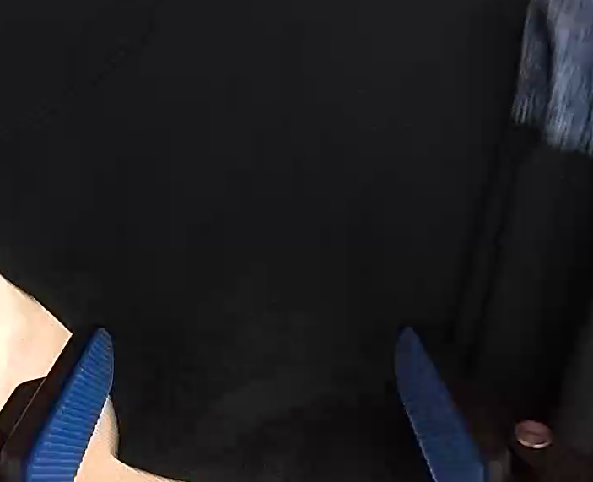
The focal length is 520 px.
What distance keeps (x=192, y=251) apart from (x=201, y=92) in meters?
0.052

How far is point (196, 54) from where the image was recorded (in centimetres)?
16.4

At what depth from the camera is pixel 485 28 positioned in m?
0.140

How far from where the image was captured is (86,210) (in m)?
0.167

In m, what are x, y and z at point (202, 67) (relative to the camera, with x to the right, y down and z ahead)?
(-0.031, -0.057, 0.163)

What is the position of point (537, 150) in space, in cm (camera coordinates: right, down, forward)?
(6.5, -2.3, 12.8)

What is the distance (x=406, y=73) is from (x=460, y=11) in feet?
0.088

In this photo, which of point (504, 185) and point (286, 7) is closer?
point (504, 185)

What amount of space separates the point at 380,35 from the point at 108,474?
0.588 feet

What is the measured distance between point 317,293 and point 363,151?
43mm

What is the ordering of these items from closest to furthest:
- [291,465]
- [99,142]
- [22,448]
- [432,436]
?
1. [22,448]
2. [432,436]
3. [291,465]
4. [99,142]

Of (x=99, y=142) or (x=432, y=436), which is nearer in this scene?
(x=432, y=436)

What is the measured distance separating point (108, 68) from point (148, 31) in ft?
0.064

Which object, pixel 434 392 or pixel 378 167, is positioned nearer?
pixel 434 392

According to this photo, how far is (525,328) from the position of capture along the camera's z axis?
12.4 cm

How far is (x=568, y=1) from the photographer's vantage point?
5.21 inches

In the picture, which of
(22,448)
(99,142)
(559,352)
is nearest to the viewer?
(22,448)

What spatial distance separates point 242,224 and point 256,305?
2.5 centimetres

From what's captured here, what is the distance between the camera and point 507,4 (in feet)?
0.453

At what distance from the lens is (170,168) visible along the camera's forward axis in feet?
0.532

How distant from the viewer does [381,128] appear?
0.484 feet

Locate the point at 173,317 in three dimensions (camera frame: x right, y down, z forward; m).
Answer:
(-0.038, 0.024, 0.156)

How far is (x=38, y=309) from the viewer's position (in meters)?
0.197
